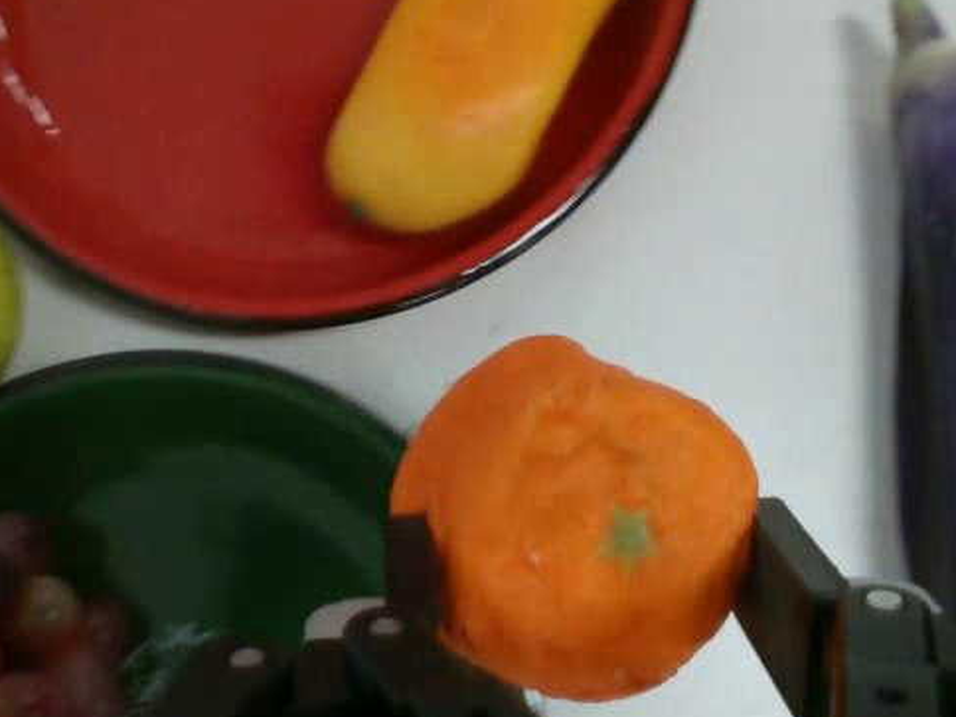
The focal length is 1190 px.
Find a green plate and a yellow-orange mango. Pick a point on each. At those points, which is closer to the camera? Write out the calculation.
Green plate: at (226, 471), depth ≈ 35.4 cm
Yellow-orange mango: at (471, 76), depth ≈ 31.4 cm
Depths: 31.4 < 35.4
Closer: yellow-orange mango
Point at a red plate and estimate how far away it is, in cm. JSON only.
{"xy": [139, 135], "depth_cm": 36.4}
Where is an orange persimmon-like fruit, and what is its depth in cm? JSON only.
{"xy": [581, 512], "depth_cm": 17.8}
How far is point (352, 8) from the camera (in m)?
0.363
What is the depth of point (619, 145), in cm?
31.9
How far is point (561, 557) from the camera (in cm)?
17.5
